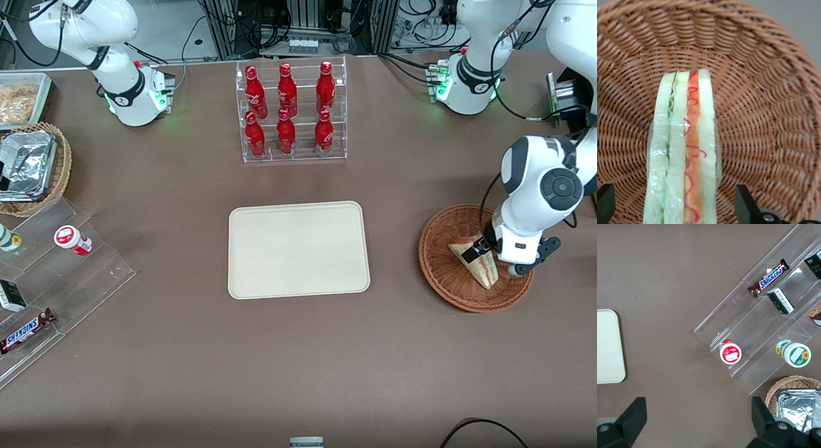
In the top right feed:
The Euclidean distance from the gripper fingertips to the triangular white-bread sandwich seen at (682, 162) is 35 millimeters.
